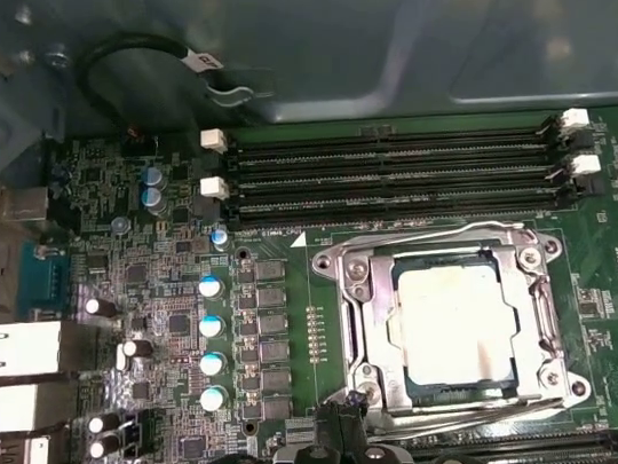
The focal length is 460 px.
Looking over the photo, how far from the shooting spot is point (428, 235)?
0.609 feet

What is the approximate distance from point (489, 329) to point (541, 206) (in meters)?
0.059

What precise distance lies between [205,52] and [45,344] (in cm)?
11.2

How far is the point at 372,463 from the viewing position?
0.104 m

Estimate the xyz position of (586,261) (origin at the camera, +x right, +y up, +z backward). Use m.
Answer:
(0.116, -0.012, -0.187)

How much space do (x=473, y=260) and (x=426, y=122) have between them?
65 millimetres

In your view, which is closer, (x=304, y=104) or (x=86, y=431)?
(x=86, y=431)

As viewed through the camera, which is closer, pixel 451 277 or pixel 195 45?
pixel 195 45

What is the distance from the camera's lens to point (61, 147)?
0.649 ft

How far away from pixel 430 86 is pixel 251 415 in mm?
147

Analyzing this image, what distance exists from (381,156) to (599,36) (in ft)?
0.289

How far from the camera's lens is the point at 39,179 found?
0.186 meters

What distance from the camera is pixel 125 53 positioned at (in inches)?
5.88

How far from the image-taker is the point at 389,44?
0.526 feet

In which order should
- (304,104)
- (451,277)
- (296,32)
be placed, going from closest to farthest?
1. (296,32)
2. (451,277)
3. (304,104)

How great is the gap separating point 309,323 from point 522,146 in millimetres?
120

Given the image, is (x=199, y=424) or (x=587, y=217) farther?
(x=587, y=217)

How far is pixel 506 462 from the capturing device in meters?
0.164

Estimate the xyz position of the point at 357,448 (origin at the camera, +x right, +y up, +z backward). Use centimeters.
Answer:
(1.2, -5.5, -11.4)

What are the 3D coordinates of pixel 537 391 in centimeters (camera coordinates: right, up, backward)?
(8.6, -6.0, -16.7)

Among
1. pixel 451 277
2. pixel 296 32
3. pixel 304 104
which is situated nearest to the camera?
pixel 296 32

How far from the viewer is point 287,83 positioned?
0.181 metres

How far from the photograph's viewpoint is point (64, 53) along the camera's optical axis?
14.6 centimetres
